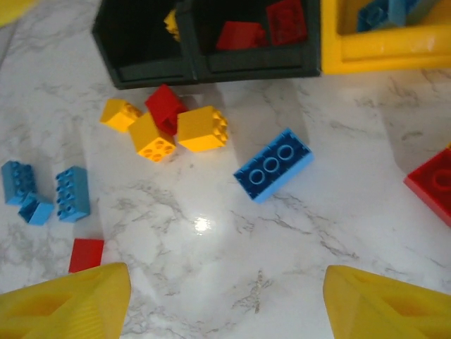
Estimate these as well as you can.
If the camera swivels sideways, in which direction, left or right, does the yellow bin at column 380, row 46 get centred before it is lost?
right
Which way should the camera pan to bring the yellow bin at column 380, row 46 to the centre of the view, right or left?
right
